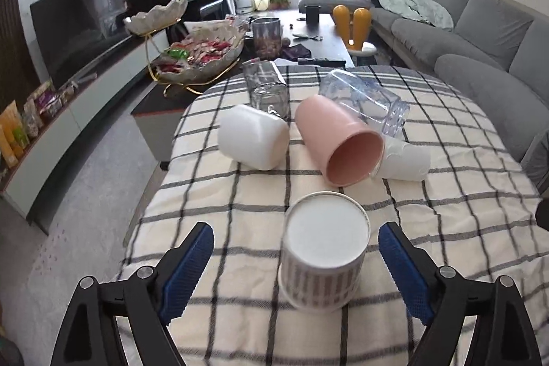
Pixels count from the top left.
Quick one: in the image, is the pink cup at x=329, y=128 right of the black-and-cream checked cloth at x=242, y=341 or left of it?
right
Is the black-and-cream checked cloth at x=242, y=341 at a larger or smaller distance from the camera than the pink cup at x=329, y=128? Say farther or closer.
closer
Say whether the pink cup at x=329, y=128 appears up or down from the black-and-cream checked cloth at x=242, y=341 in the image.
up
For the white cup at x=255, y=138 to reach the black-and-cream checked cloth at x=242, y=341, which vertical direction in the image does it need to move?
down
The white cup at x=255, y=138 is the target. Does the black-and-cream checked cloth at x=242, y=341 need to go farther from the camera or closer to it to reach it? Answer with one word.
farther
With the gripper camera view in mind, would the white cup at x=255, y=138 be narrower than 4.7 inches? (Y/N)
Y
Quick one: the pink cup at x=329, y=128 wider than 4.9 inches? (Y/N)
N
